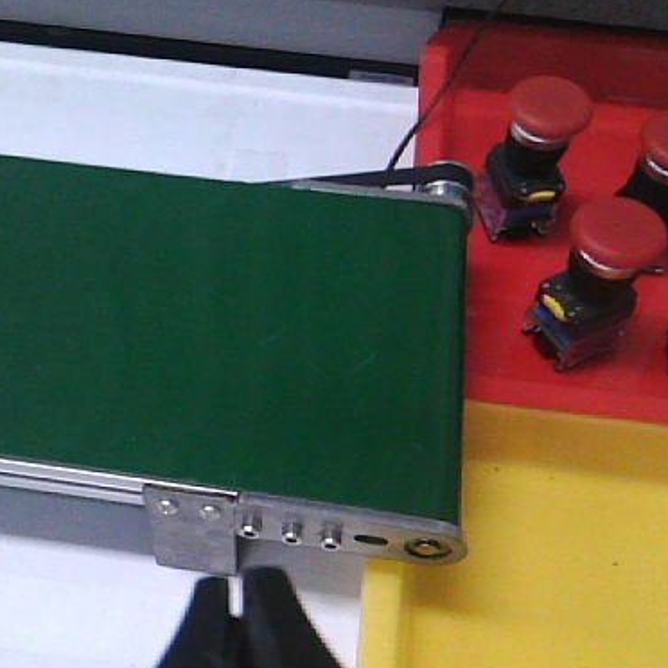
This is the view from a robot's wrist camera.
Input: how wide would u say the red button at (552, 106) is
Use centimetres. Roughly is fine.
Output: approximately 3cm
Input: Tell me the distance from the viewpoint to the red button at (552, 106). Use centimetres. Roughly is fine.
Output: approximately 40cm
